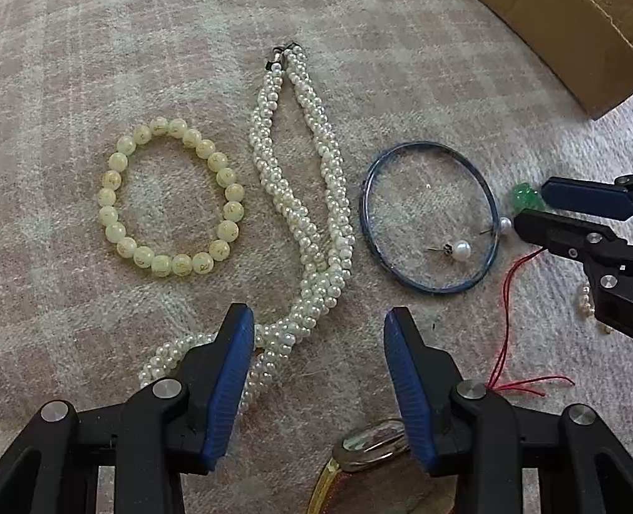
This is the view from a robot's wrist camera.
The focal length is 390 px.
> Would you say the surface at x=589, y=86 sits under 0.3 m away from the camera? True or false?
True.
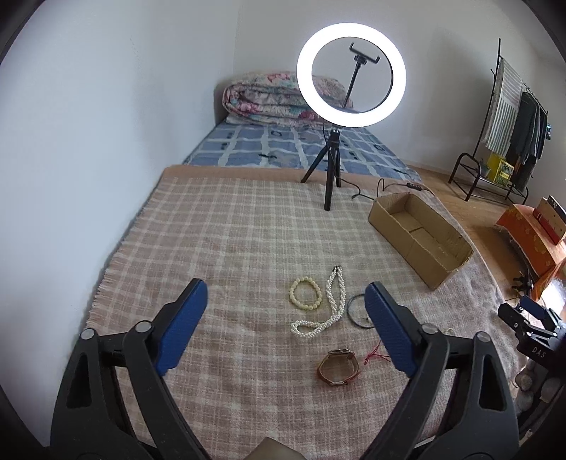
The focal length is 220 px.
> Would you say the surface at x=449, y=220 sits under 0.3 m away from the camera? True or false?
False.
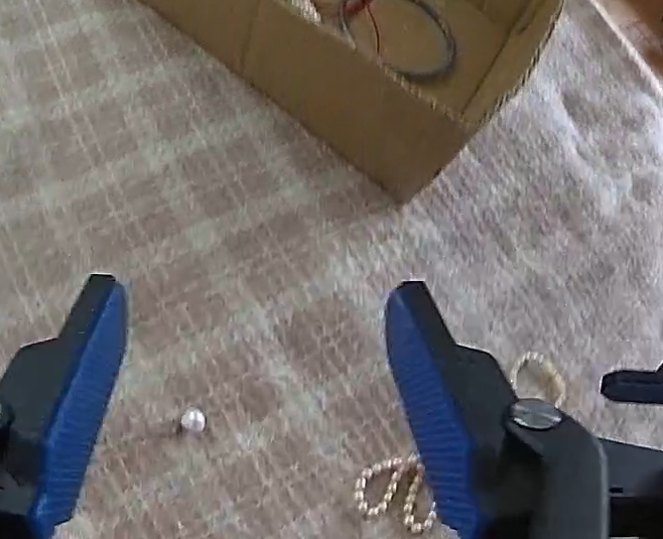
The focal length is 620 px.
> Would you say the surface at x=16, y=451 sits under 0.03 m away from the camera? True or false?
False.
